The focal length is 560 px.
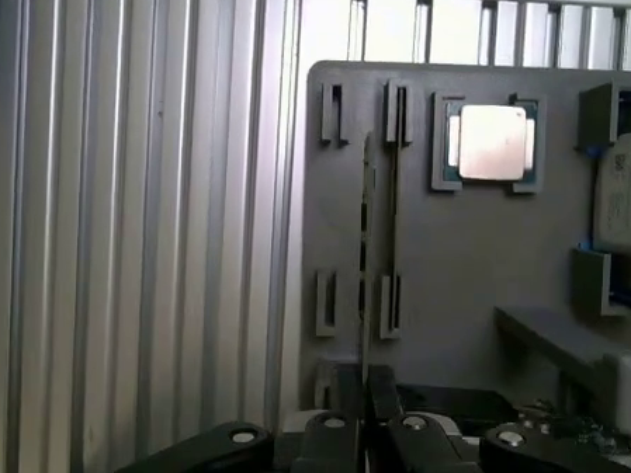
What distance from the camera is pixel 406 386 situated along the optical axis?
31.7 cm

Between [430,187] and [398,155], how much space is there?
35 mm

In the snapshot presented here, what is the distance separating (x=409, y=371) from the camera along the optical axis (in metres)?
0.332

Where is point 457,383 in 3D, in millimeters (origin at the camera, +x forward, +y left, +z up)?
(333, -85, -88)

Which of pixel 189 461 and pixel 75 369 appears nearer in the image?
pixel 189 461

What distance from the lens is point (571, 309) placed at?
13.04 inches

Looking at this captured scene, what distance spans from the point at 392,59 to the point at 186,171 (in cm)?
14.2

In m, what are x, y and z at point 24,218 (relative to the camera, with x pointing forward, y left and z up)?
(0.333, 0.176, 0.011)

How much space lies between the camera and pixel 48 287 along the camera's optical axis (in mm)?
334

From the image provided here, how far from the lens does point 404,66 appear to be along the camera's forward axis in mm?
324

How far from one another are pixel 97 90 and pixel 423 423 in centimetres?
29.7

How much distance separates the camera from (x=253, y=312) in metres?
0.338

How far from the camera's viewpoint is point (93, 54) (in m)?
0.332

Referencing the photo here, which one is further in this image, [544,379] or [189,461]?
[544,379]

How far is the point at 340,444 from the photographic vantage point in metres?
0.102

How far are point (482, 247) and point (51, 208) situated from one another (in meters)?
0.260
